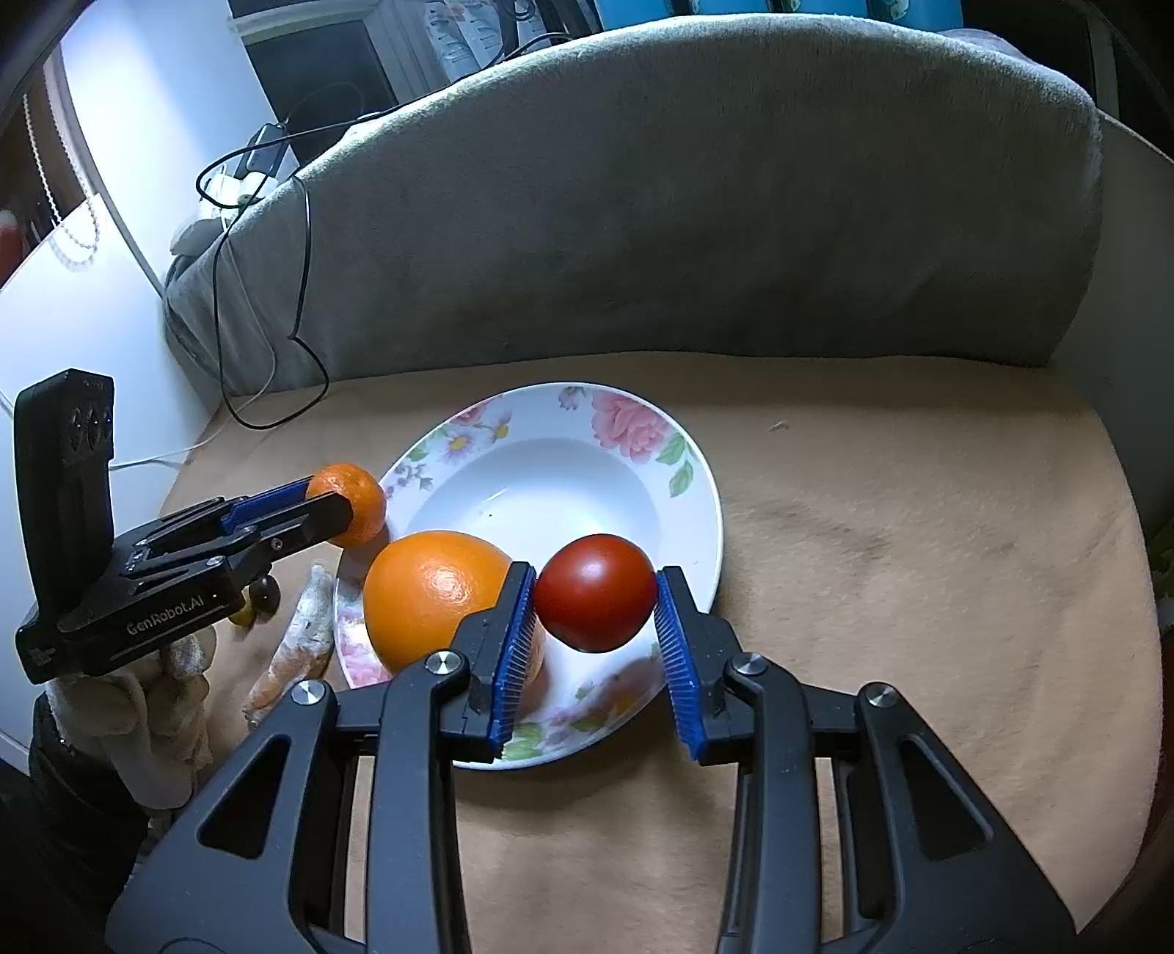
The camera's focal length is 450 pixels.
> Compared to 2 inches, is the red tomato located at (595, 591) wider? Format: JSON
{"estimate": false}
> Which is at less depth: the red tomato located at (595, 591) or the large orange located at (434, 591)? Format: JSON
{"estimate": "red tomato"}
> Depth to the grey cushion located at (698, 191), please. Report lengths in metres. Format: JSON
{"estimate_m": 0.181}
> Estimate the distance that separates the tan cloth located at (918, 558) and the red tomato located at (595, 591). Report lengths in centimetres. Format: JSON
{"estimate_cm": 13.8}
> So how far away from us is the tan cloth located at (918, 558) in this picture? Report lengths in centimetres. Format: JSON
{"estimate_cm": 14.6}
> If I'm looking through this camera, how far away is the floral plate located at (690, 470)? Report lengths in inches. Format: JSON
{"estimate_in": 6.9}
